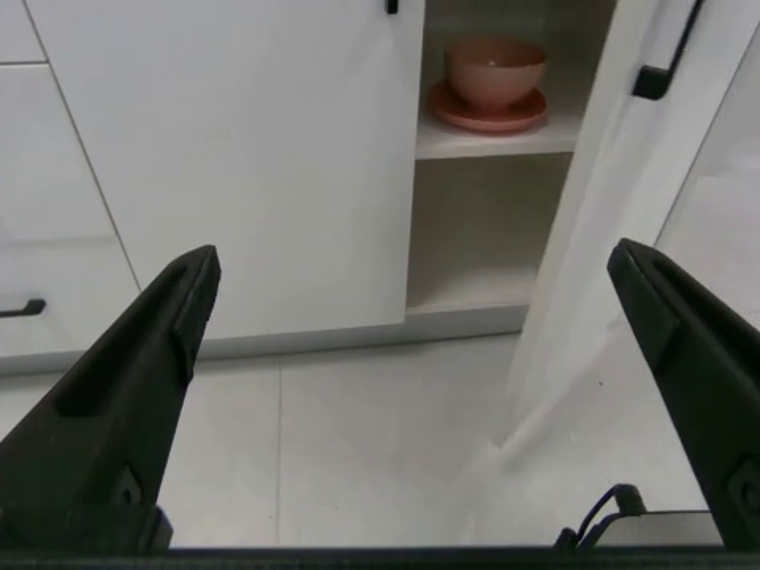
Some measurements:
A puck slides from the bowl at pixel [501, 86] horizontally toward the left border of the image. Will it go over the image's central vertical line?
Yes.
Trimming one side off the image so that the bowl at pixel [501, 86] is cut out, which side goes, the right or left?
Right.
